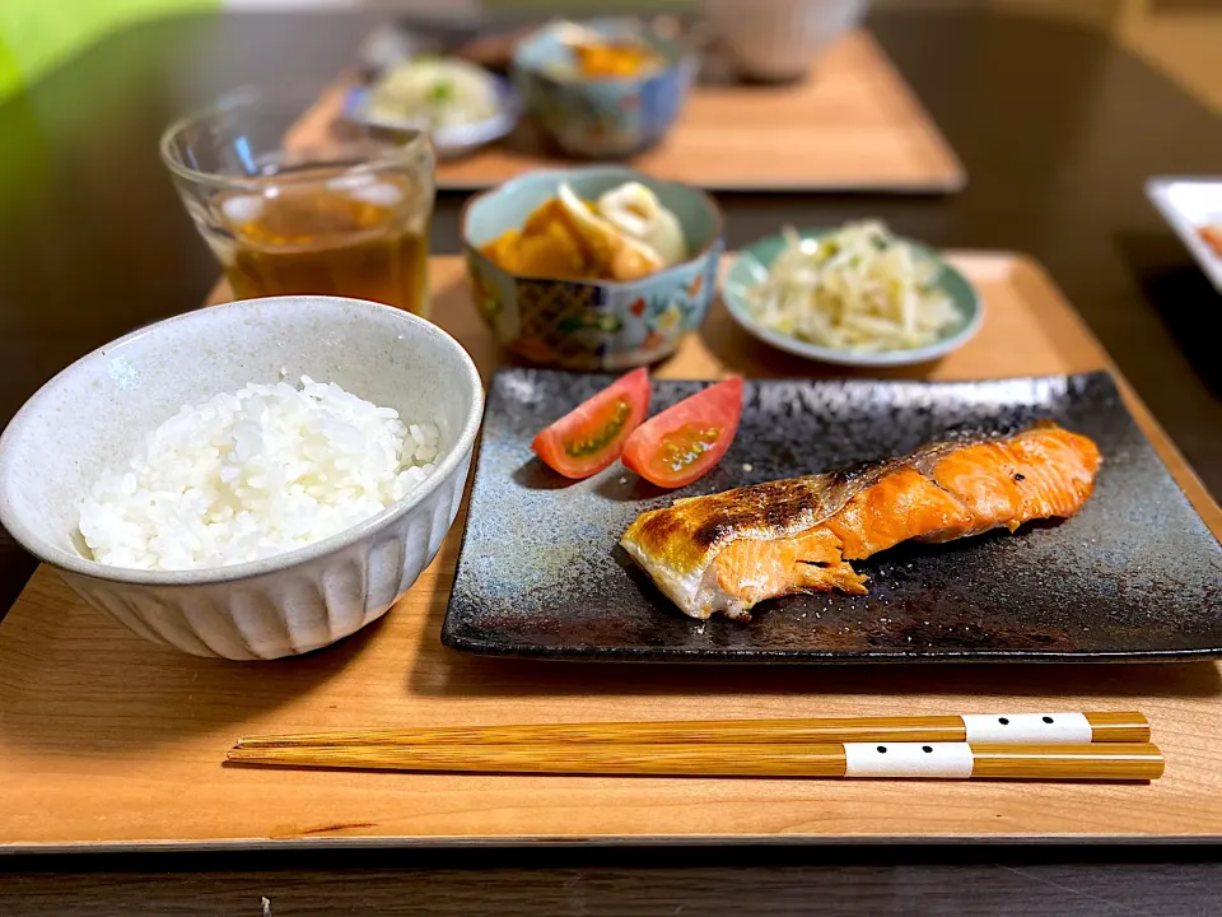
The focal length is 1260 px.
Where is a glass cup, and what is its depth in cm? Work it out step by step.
Location: (307, 201)
Opposite edges: (162, 140), (427, 250)
Size in the image = sqrt((427 - 162)^2 + (250 - 140)^2) = 287 px
Physical size ≈ 9.7 cm
Depth = focal length * physical size / size in the image = 1260 * 9.7 / 287 = 42.6 cm
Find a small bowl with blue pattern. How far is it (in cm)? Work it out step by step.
Location: (592, 303)
Opposite edges: (467, 268), (714, 288)
Size in the image = sqrt((714 - 467)^2 + (288 - 268)^2) = 248 px
Physical size ≈ 8.4 cm
Depth = focal length * physical size / size in the image = 1260 * 8.4 / 248 = 42.7 cm
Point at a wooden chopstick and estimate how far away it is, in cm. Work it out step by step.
Location: (732, 760)
Opposite edges: (229, 754), (1158, 760)
Size in the image = sqrt((1158 - 229)^2 + (760 - 754)^2) = 929 px
Physical size ≈ 22.7 cm
Depth = focal length * physical size / size in the image = 1260 * 22.7 / 929 = 30.8 cm
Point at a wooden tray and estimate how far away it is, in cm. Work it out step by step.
Location: (769, 138)
Opposite edges: (316, 122), (932, 127)
Size in the image = sqrt((932 - 316)^2 + (127 - 122)^2) = 616 px
Physical size ≈ 30.0 cm
Depth = focal length * physical size / size in the image = 1260 * 30.0 / 616 = 61.4 cm
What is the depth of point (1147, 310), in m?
0.492
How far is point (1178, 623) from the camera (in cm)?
33.6
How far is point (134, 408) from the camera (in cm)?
34.3
